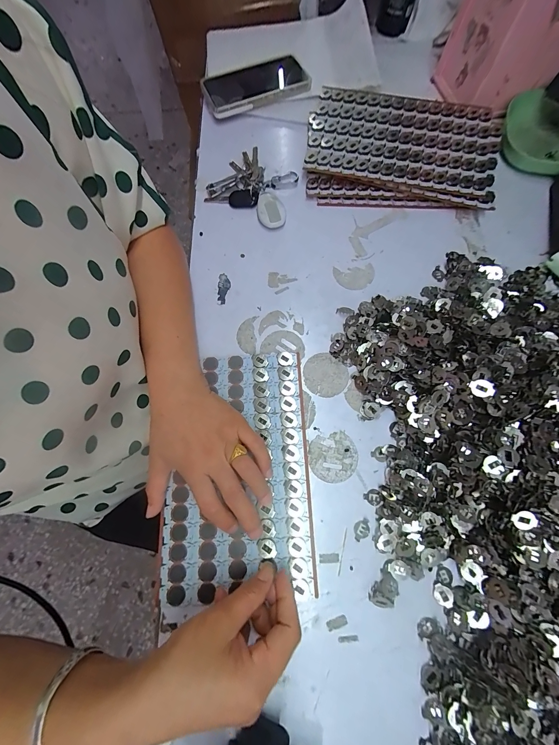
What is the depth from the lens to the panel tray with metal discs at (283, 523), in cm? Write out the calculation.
Opposite edges: (216, 357), (229, 587)
Physical span across the view ≈ 25.3 cm
Span in the image = √((229 − 216)² + (587 − 357)²) = 230 px
Focal length ≈ 280 px
Distance from the camera = focal length × physical span ÷ span in the image = 280 × 25.3 ÷ 230 = 30.8 cm
